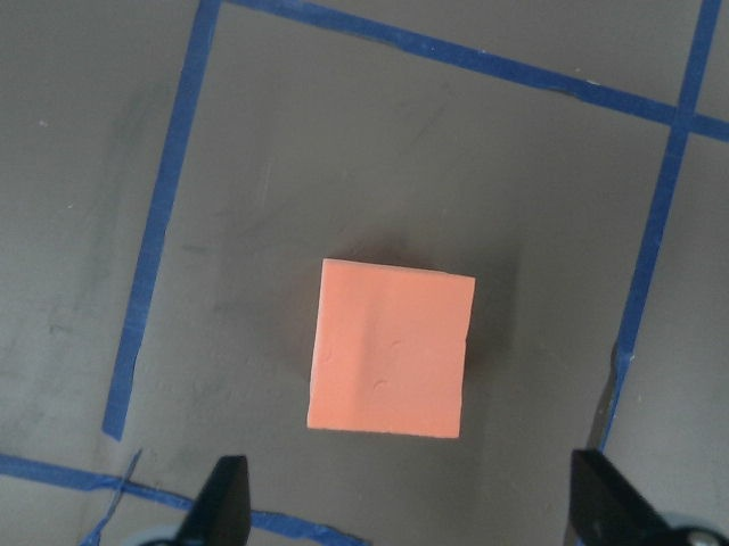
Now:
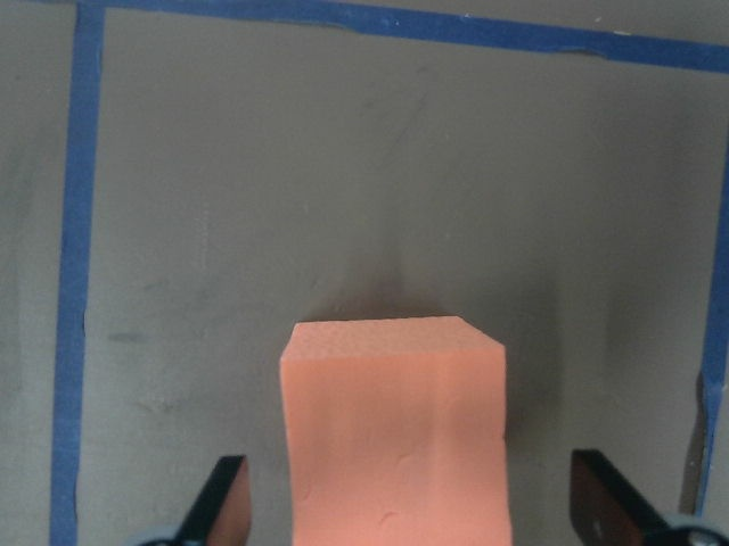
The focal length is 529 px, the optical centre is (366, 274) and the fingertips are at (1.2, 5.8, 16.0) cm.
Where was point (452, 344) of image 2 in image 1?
[439, 274]
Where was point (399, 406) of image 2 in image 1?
[397, 307]
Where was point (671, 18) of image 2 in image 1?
[630, 77]
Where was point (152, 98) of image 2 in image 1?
[244, 73]
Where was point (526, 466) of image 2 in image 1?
[477, 394]
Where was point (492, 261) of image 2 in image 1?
[474, 234]
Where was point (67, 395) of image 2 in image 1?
[143, 286]
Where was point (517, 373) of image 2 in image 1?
[481, 321]
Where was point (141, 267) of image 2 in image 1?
[215, 198]
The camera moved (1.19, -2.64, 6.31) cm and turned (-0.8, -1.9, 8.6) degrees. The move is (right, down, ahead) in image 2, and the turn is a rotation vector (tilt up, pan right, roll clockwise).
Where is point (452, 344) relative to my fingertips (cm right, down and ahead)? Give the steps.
Match in image 1: (439, 274)
Lens distortion: small
With the camera's turn undone = (439, 274) rotated by (0.8, 1.9, -8.6) degrees = (456, 254)
Shift in y = 254 − 344 = -90 px
Pixels from centre = 254 − 274 = -20 px
Depth = (focal length × move down − pixels from centre × move ahead) ÷ shift = (529 × (-2.64) − (-20) × 6.31) ÷ (-90) = (-1396.56 − (-126.2)) ÷ (-90) = -1270.36 ÷ (-90) = 14.1 cm
Right of the camera = (x − centre x) × depth ÷ focal length = (452 − 366) × 14.1 ÷ 529 = 2.3 cm
Down from the camera = (y − centre y) × depth ÷ focal length = (344 − 274) × 14.1 ÷ 529 = 1.9 cm
Offset = (right, down, depth) − fingertips = (2.3, 1.9, 14.1) − (1.2, 5.8, 16.0) = (1.1, -3.9, -1.9) cm
Would the fingertips close on that exact spot? no
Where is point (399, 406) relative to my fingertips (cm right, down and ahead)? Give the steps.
Match in image 1: (397, 307)
Lens distortion: small
With the camera's turn undone = (397, 307) rotated by (0.8, 1.9, -8.6) degrees = (419, 293)
Shift in y = 293 − 406 = -113 px
Pixels from centre = 293 − 274 = 19 px
Depth = (focal length × move down − pixels from centre × move ahead) ÷ shift = (529 × (-2.64) − 19 × 6.31) ÷ (-113) = (-1396.56 − 119.89) ÷ (-113) = -1516.45 ÷ (-113) = 13.4 cm
Right of the camera = (x − centre x) × depth ÷ focal length = (399 − 366) × 13.4 ÷ 529 = 0.8 cm
Down from the camera = (y − centre y) × depth ÷ focal length = (406 − 274) × 13.4 ÷ 529 = 3.3 cm
Offset = (right, down, depth) − fingertips = (0.8, 3.3, 13.4) − (1.2, 5.8, 16.0) = (-0.4, -2.5, -2.6) cm
Would the fingertips close on that exact spot? no
